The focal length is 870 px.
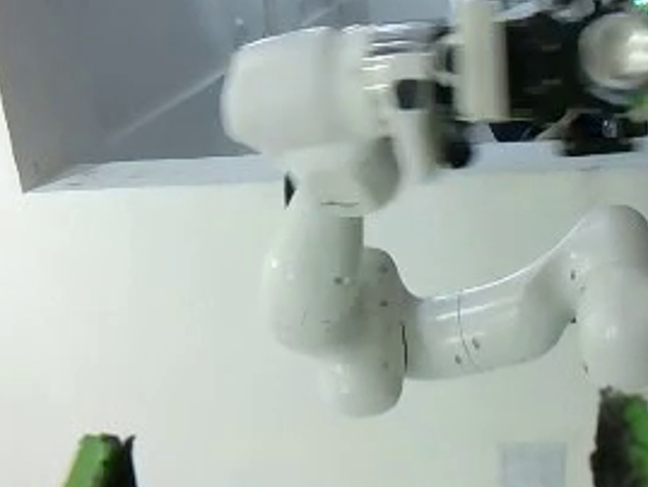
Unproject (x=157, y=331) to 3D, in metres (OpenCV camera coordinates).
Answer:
(-0.460, 0.245, 2.360)

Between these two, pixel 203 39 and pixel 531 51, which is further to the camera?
pixel 203 39

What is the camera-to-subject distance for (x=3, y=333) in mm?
2507

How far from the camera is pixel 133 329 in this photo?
2377mm

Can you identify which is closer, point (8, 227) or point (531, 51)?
point (531, 51)

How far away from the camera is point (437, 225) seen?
6.717 ft

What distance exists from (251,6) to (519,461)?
8.809 ft

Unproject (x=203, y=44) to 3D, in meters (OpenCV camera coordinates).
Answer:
(-0.514, -0.832, 3.563)

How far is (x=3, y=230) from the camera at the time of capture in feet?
7.734

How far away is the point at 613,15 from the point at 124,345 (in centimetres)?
202.8

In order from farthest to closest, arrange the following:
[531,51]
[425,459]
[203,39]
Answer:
1. [203,39]
2. [425,459]
3. [531,51]

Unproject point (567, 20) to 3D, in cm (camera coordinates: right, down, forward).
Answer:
(17.7, -16.2, 59.9)

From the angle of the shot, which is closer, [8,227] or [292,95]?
[292,95]

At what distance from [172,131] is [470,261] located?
1.550 metres

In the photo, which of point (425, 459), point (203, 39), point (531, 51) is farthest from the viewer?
point (203, 39)

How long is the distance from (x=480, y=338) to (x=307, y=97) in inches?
18.90

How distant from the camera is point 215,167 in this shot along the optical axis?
7.618 feet

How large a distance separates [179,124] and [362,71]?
2725mm

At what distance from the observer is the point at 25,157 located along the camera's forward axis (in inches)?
91.22

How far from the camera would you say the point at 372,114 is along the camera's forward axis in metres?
0.643

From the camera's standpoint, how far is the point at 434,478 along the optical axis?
7.776ft

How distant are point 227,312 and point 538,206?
33.75 inches

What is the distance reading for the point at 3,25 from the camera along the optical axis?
2.197 metres
